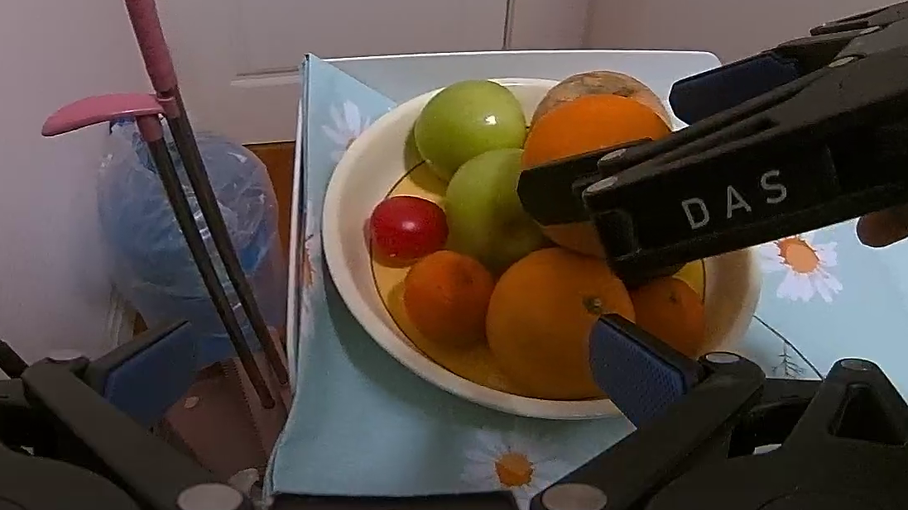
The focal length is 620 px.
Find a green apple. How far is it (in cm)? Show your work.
Position in the image: (472, 119)
Edges: (416, 146), (517, 101)
Apparent span = √((517 - 416)² + (146 - 101)²) = 111 px
Physical span ≈ 5.4 cm
Distance from the camera = focal length · physical span / apparent span = 620 · 5.4 / 111 = 30.2 cm
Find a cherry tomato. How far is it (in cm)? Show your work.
Position in the image: (407, 227)
Edges: (367, 229), (447, 229)
Apparent span = 447 - 367 = 80 px
Physical span ≈ 3.5 cm
Distance from the camera = focal length · physical span / apparent span = 620 · 3.5 / 80 = 27.1 cm
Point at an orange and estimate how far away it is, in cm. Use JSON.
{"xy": [550, 297], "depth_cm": 20.9}
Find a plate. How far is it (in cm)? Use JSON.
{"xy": [375, 167], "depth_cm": 30.4}
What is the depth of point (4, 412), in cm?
8.1
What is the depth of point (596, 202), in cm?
13.1
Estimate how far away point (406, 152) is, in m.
0.317
